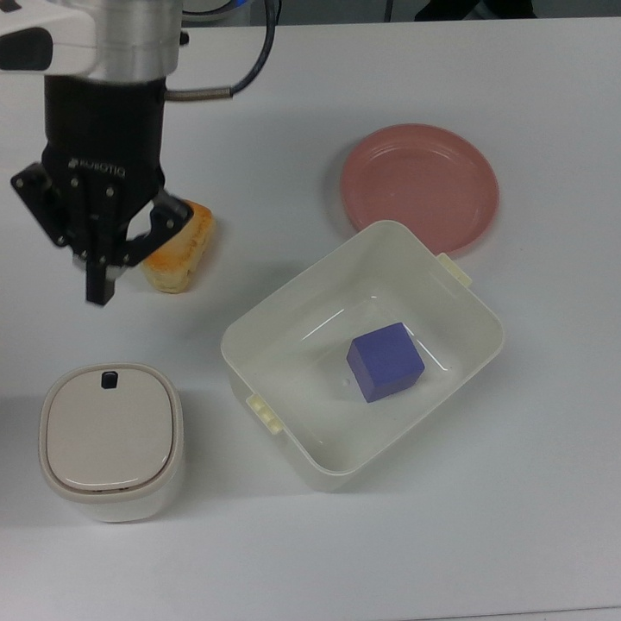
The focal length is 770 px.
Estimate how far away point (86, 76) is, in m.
0.452
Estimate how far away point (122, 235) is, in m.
0.553
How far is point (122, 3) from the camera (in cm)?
41.8
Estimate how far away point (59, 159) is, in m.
0.512
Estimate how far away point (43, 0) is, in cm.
42.2
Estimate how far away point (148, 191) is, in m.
0.506
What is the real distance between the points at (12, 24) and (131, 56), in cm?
6.5
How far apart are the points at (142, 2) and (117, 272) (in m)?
0.205
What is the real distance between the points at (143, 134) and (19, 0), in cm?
10.2
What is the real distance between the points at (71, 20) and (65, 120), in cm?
6.7
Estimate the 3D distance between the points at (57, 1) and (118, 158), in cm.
9.7
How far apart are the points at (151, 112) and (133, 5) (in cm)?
7.1
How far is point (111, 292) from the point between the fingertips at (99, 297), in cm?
1.9
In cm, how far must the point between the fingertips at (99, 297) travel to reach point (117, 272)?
2.9
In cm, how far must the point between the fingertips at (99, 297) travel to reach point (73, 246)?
4.8
